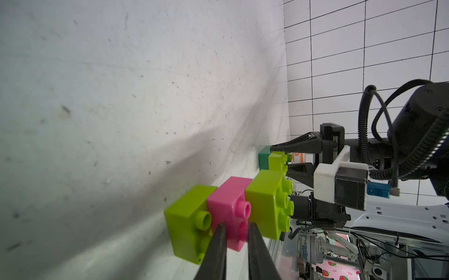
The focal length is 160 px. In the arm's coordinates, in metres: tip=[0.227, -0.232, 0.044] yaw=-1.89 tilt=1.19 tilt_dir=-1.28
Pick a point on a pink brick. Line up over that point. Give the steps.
Pink brick: pixel (228, 206)
Where the gripper would land: (229, 229)
Offset right in the picture ≈ -0.008 m
Offset up in the picture ≈ 0.014 m
Picture right, in the arm's axes = (cos(yaw), sin(yaw)) = (cos(-1.89), sin(-1.89)) = (-0.314, -0.949)
Picture up, in the arm's axes = (-sin(yaw), cos(yaw)) = (0.949, -0.314)
Move = offset right × picture right + offset up × picture up = -0.008 × (-0.314, -0.949) + 0.014 × (0.949, -0.314) = (0.016, 0.003) m
Target = tip + move = (0.227, -0.232) + (0.016, 0.003) = (0.243, -0.229) m
Length of the move = √(0.016² + 0.003²) = 0.016 m
Lined up before the move (within 0.02 m)? 0.016 < 0.02, so yes
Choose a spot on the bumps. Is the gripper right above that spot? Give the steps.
Bumps: pixel (286, 201)
Where the gripper would land: (229, 229)
Offset right in the picture ≈ 0.022 m
Offset up in the picture ≈ 0.014 m
Picture right, in the arm's axes = (cos(yaw), sin(yaw)) = (cos(-1.89), sin(-1.89)) = (-0.314, -0.949)
Picture up, in the arm's axes = (-sin(yaw), cos(yaw)) = (0.949, -0.314)
Move = offset right × picture right + offset up × picture up = 0.022 × (-0.314, -0.949) + 0.014 × (0.949, -0.314) = (0.006, -0.025) m
Target = tip + move = (0.227, -0.232) + (0.006, -0.025) = (0.233, -0.257) m
Length of the move = √(0.006² + (-0.025)²) = 0.026 m
Lined up (within 0.02 m)? 0.026 ≥ 0.02, so no
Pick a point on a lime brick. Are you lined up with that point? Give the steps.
Lime brick: pixel (267, 203)
Where the gripper would land: (229, 229)
Offset right in the picture ≈ 0.009 m
Offset up in the picture ≈ 0.015 m
Picture right, in the arm's axes = (cos(yaw), sin(yaw)) = (cos(-1.89), sin(-1.89)) = (-0.314, -0.949)
Picture up, in the arm's axes = (-sin(yaw), cos(yaw)) = (0.949, -0.314)
Move = offset right × picture right + offset up × picture up = 0.009 × (-0.314, -0.949) + 0.015 × (0.949, -0.314) = (0.011, -0.013) m
Target = tip + move = (0.227, -0.232) + (0.011, -0.013) = (0.238, -0.245) m
Length of the move = √(0.011² + (-0.013)²) = 0.017 m
Lined up (within 0.02 m)? 0.017 < 0.02, so yes
